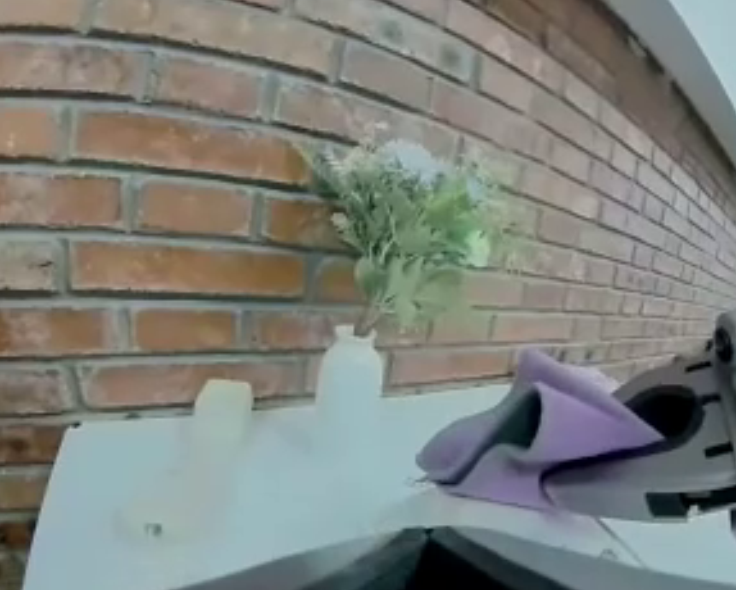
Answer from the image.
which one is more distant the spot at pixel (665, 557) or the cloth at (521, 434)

spot at pixel (665, 557)

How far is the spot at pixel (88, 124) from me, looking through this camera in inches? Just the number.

12

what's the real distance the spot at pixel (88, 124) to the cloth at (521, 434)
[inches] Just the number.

16

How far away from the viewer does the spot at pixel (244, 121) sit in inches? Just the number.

15

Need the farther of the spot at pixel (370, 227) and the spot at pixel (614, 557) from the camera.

spot at pixel (370, 227)

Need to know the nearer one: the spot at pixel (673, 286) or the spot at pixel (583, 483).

spot at pixel (583, 483)

